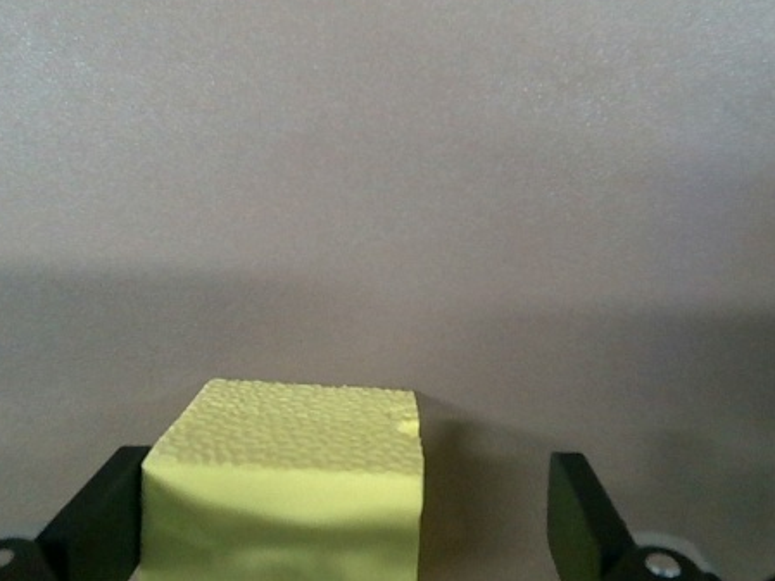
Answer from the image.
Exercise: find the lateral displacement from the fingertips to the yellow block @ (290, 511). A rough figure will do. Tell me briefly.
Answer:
Around 10 millimeters to the left.
